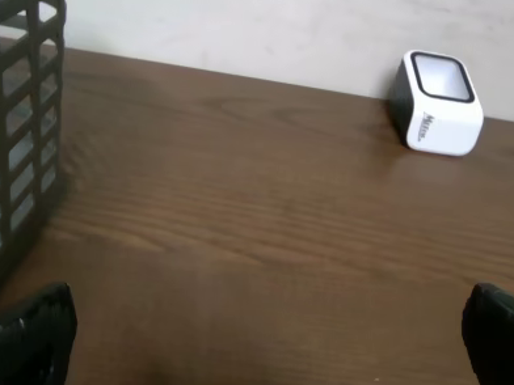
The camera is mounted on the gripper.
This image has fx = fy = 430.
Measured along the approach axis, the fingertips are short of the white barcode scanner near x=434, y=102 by 15.2 in.
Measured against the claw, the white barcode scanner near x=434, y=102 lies right.
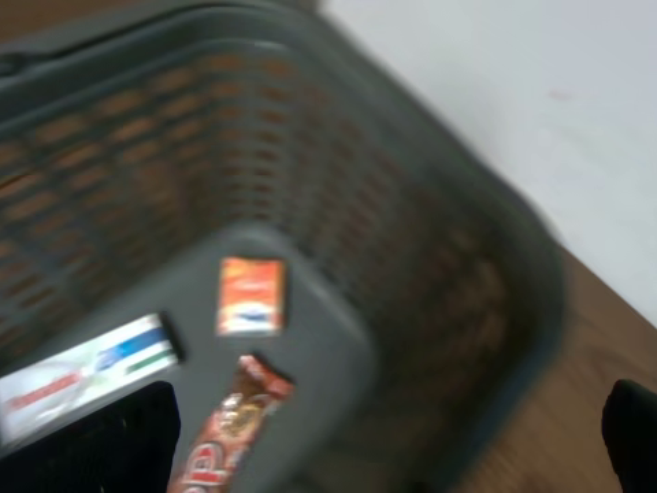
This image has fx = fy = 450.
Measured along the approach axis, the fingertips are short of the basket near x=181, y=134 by 10.3 in.
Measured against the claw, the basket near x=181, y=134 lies left.
